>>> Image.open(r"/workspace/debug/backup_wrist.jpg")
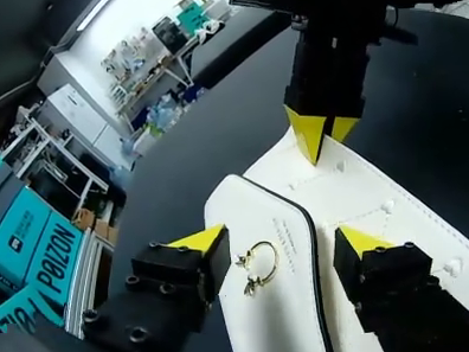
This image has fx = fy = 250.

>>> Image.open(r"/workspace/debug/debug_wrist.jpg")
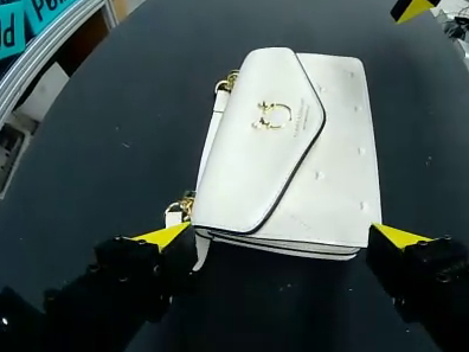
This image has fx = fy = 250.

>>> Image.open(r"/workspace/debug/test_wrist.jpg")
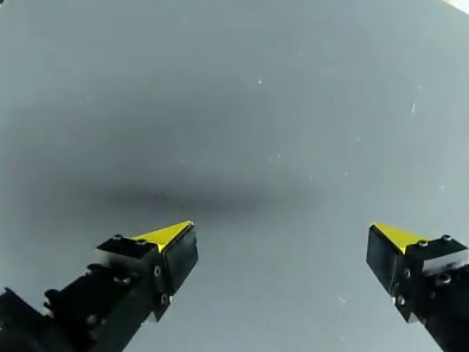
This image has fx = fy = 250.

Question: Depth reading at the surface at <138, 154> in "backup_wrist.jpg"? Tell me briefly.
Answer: About 3.95 m.

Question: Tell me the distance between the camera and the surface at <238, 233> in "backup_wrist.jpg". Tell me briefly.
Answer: Estimated at 0.18 m.

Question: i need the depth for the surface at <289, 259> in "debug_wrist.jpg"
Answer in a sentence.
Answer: I'd say 0.21 m.

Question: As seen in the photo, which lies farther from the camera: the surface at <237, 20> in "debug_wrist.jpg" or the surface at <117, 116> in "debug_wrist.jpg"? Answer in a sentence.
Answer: I'd go with the surface at <237, 20> in "debug_wrist.jpg".

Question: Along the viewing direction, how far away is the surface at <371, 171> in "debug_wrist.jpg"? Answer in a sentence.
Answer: It's roughly 0.17 m from the lens.

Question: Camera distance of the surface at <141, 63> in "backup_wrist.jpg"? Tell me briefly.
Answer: 4.20 m, roughly.

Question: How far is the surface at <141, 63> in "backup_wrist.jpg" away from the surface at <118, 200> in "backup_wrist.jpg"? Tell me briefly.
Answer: Estimated: 2.56 m.

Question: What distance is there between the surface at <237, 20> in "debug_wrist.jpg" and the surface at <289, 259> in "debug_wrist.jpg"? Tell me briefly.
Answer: roughly 0.38 m

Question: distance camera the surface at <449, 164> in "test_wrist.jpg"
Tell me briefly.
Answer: 0.22 m or so.

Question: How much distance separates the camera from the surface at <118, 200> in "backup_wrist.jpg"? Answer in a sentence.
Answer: The depth is 3.40 m.

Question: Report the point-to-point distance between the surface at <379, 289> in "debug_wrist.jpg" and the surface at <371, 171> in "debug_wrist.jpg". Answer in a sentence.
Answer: It comes to 0.11 m.

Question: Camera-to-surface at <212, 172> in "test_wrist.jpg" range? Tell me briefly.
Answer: Maybe 0.21 m.

